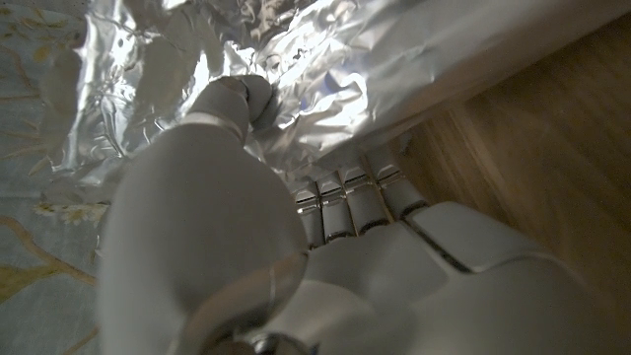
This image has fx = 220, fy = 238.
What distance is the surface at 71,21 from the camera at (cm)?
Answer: Approximately 50 cm.
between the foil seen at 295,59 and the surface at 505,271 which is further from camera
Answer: The foil seen at 295,59, I'd say.
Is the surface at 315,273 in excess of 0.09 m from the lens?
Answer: no
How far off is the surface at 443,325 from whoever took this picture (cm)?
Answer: About 4 cm from the camera.
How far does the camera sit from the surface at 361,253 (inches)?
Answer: 3 in.
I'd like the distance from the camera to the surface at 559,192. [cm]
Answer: Maybe 11 cm.
